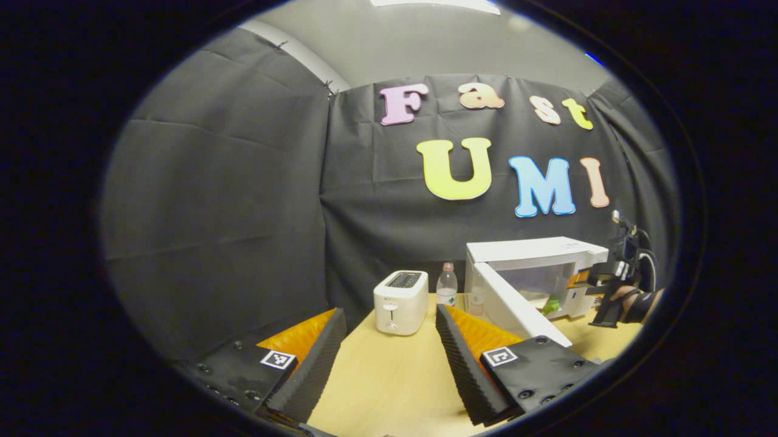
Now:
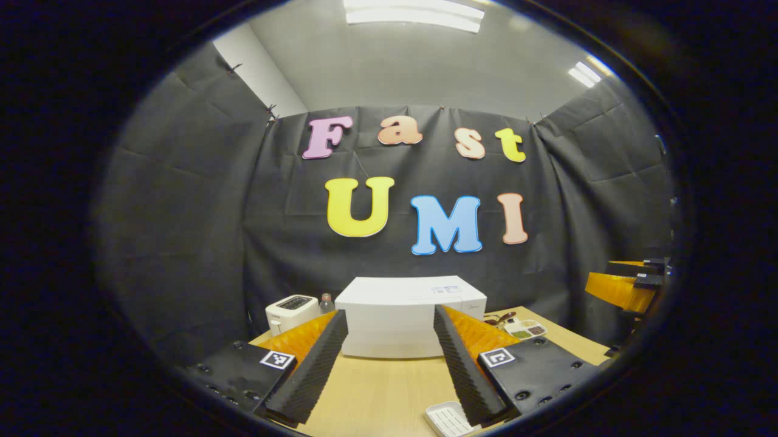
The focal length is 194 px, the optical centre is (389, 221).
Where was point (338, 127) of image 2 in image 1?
[414, 94]
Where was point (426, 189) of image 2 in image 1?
[520, 150]
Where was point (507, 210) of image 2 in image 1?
[590, 174]
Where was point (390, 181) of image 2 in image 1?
[486, 141]
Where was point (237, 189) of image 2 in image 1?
[312, 159]
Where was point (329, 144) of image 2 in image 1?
[409, 109]
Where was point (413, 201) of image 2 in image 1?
[511, 162]
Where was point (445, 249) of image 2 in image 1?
[545, 210]
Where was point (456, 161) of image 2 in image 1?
[539, 125]
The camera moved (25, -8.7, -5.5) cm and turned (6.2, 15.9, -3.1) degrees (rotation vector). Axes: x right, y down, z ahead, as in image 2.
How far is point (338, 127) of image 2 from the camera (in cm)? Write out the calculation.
Same point in image 1: (414, 94)
Lens distortion: too large to triangulate
Depth by eye ≈ 113.0 cm
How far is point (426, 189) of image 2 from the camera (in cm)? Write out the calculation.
Same point in image 1: (520, 150)
Lens distortion: too large to triangulate
Depth by eye ≈ 101.5 cm
